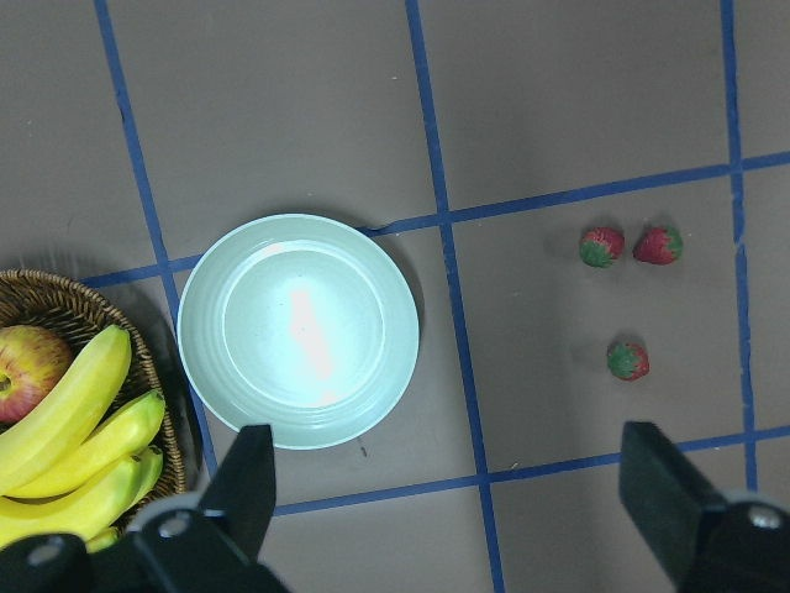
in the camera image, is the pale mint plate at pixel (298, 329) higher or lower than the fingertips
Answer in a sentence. In the camera image, the pale mint plate at pixel (298, 329) appears higher than the fingertips.
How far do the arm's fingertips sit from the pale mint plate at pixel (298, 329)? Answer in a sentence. Distance from the claw tips to the pale mint plate is estimated at 34.2cm.
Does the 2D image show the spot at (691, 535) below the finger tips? Yes.
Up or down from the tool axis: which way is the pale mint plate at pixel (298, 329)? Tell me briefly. It's down in the gripper's frame.
